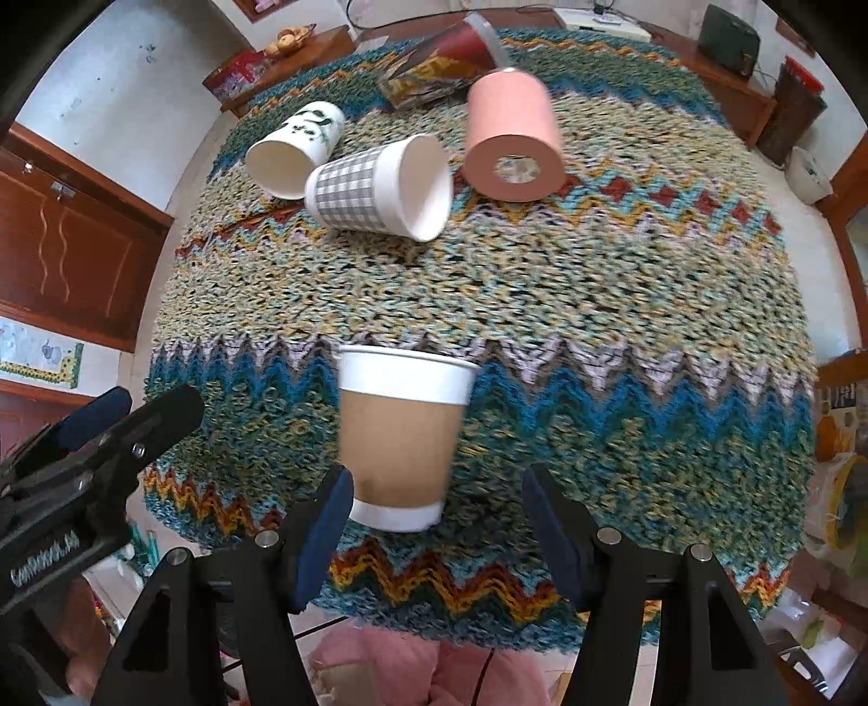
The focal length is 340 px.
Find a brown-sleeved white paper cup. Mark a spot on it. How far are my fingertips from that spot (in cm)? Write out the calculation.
Where the fingertips would meet: at (442, 475), depth ~ 12.9 cm
Brown-sleeved white paper cup: at (402, 401), depth ~ 14.2 cm
Ahead = object depth - fingertip depth = 14.2 - 12.9 = 1.3 cm
Right of the fingertips ~ -1.7 cm
Down from the fingertips ~ -2.9 cm
Straight-line distance = sqrt(ahead**2 + right**2 + down**2) = sqrt(1.3**2 + (-1.7)**2 + (-2.9)**2) = 3.6 cm
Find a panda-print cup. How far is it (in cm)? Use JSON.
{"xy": [285, 158], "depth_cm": 20.3}
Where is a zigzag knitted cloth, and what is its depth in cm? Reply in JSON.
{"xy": [628, 312], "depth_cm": 17.9}
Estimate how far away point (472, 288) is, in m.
0.203
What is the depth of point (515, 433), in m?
0.186
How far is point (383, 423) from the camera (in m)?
0.144
